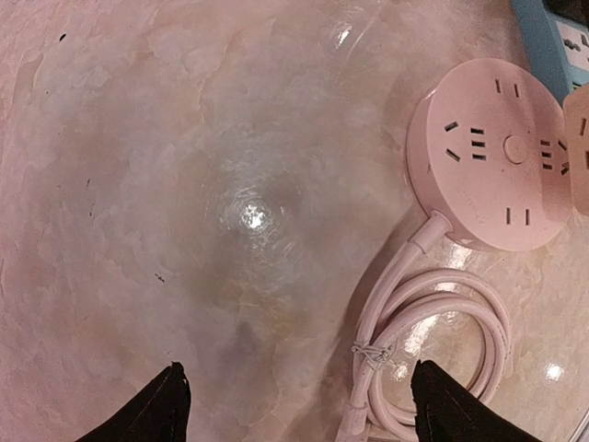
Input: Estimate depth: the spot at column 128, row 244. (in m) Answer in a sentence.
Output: The photo places the spot at column 128, row 244 at a depth of 0.163 metres.
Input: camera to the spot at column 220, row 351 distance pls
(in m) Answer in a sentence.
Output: Measured from the camera, the spot at column 220, row 351 is 0.160 metres away.
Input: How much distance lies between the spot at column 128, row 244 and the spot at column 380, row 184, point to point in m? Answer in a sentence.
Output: The spot at column 128, row 244 and the spot at column 380, row 184 are 0.139 metres apart.
